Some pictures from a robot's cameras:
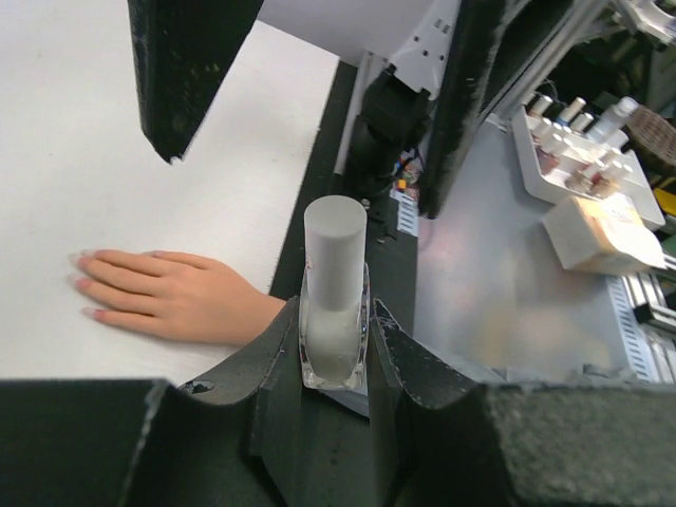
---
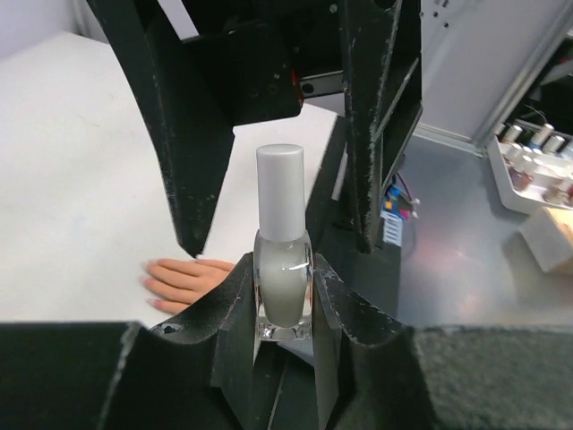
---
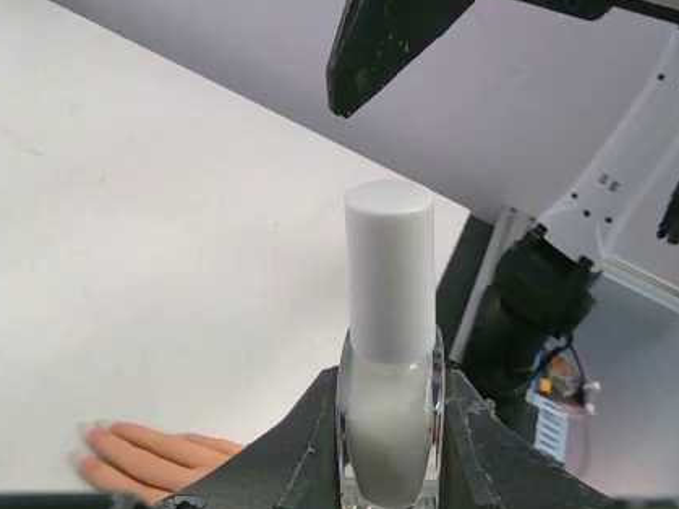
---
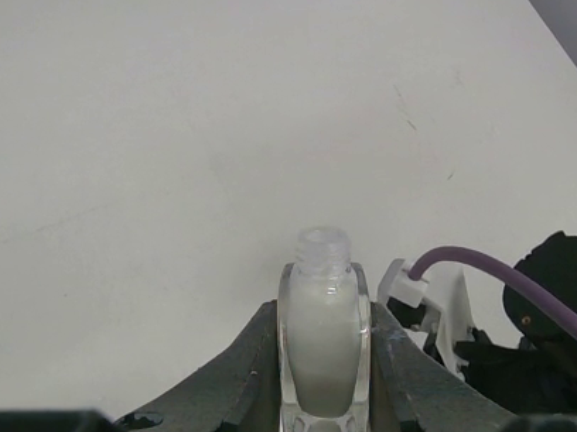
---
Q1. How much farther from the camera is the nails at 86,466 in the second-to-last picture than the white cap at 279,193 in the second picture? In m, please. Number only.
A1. 0.301

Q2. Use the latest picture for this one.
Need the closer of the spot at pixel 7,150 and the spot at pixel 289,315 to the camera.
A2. spot at pixel 289,315

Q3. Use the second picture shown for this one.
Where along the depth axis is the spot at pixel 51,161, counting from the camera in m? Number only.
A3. 0.566

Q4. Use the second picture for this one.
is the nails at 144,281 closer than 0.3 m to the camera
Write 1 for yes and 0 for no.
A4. 0

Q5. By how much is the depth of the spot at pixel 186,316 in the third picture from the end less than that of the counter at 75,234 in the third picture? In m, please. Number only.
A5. 0.504

